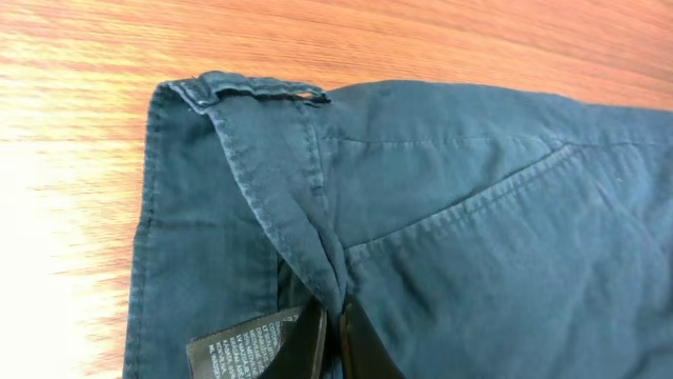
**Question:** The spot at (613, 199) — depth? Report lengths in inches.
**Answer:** 7.6 inches

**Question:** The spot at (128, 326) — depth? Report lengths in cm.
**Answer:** 9.4 centimetres

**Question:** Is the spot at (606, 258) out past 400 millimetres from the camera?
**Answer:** No

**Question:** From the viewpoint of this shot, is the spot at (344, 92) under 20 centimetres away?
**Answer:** Yes

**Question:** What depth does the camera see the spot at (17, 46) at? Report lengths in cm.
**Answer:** 11.0 centimetres

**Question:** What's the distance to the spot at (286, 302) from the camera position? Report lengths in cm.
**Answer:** 10.8 centimetres

